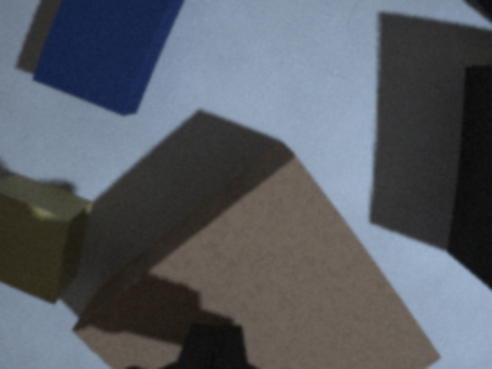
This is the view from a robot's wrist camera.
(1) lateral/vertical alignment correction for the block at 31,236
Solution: left: 7.3 cm and up: 3.5 cm
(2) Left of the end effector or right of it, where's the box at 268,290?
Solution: right
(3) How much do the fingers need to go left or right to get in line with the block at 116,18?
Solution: left: 3.5 cm
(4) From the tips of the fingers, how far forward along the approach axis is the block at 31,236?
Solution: 1.3 cm
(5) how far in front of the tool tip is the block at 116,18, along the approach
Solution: 1.9 cm
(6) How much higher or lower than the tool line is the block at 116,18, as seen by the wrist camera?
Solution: up: 11.4 cm
